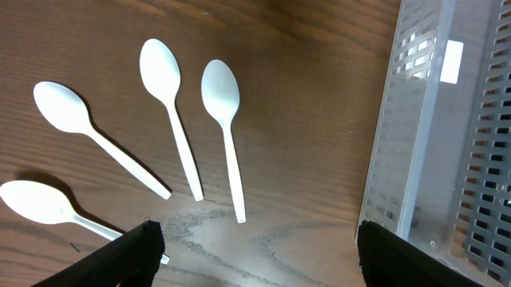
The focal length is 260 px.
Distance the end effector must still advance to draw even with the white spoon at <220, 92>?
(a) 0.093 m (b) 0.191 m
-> (b) 0.191 m
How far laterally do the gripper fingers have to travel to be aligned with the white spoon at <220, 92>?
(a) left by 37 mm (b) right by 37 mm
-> (a) left by 37 mm
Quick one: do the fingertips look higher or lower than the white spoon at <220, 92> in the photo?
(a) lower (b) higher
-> (a) lower
